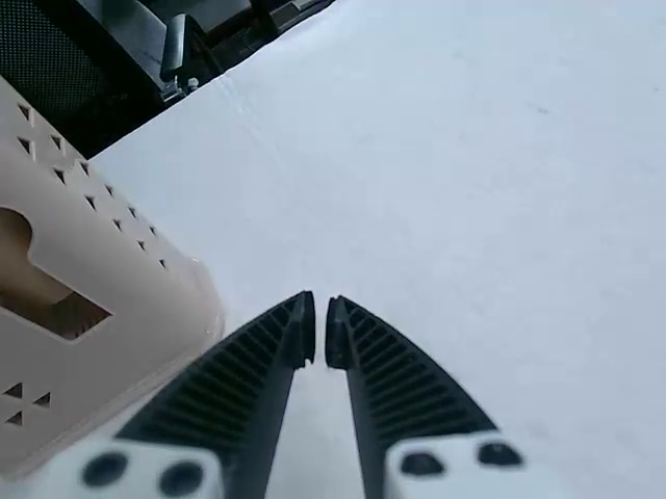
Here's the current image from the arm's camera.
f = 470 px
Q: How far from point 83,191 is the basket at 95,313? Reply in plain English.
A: Somewhere around 5.1 centimetres.
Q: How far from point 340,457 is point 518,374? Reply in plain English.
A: Somewhere around 7.9 centimetres.
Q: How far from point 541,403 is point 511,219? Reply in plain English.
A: Somewhere around 8.9 centimetres.
